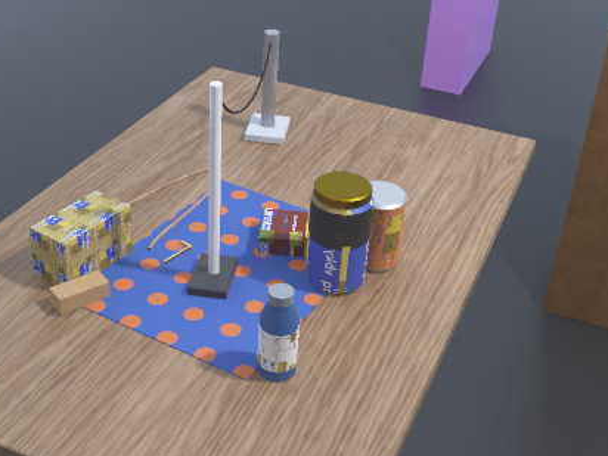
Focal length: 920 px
Give me the range from the camera to the bottle @ (x=278, y=335). A rough figure will do.

roughly 1.1 metres

At what distance from the camera does the box @ (x=284, y=232) appear? A rough figure will do.

roughly 1.3 metres

how about the jar @ (x=338, y=232), is it farther than 2 metres from the camera
(Y/N)

N

Depth reading at pixel (x=124, y=214)? A rough figure will do.

roughly 1.3 metres

Find the depth of pixel (x=101, y=287). A rough figure will do.

roughly 1.2 metres

How far away does pixel (x=89, y=226) sit from the point where this was shot? A rough figure will do.

roughly 1.2 metres

Need depth of pixel (x=282, y=137) from the camera. A rough figure will do.

roughly 1.6 metres

